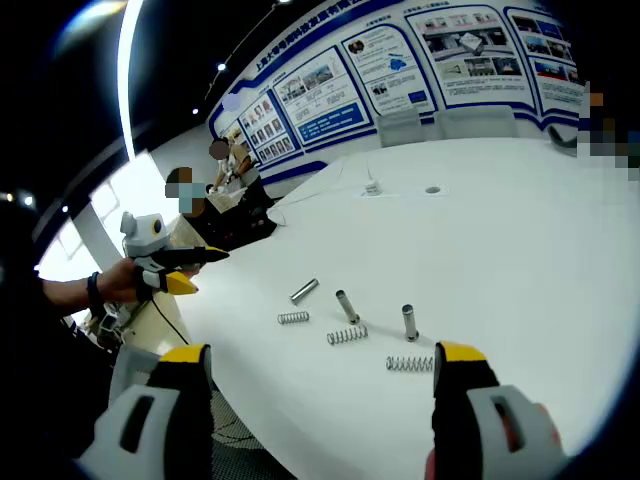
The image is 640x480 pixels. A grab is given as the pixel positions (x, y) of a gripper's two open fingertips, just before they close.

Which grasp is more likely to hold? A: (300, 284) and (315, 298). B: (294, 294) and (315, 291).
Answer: A

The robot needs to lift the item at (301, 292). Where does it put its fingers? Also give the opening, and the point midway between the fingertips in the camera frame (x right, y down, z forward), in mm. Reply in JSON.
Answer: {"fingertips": [[287, 307], [322, 276]], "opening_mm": 84, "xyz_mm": [-33, 77, 362]}

